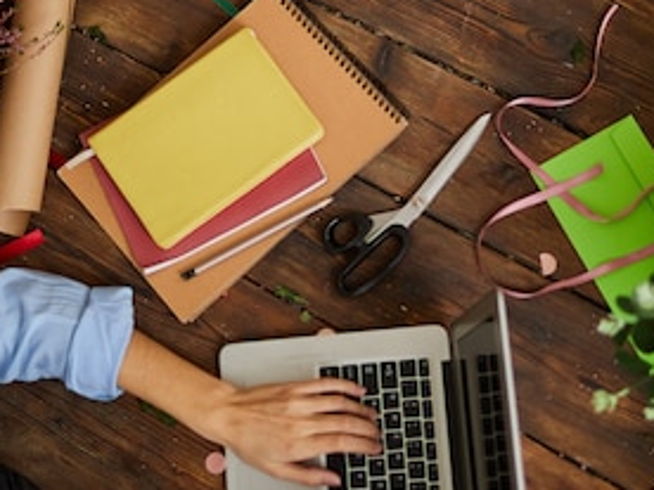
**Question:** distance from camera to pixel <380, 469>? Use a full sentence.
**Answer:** Along the camera's viewing axis, pixel <380, 469> is 1.64 m out.

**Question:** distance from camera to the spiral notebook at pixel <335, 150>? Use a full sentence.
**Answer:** Along the camera's viewing axis, the spiral notebook at pixel <335, 150> is 1.68 m out.

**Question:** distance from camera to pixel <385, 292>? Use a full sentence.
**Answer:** Along the camera's viewing axis, pixel <385, 292> is 1.66 m out.

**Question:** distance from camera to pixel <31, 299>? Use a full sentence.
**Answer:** Along the camera's viewing axis, pixel <31, 299> is 1.66 m out.

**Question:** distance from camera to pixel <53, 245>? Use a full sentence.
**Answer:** Along the camera's viewing axis, pixel <53, 245> is 1.71 m out.

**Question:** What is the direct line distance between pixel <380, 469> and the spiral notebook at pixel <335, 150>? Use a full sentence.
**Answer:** The straight-line distance between pixel <380, 469> and the spiral notebook at pixel <335, 150> is 0.29 m.

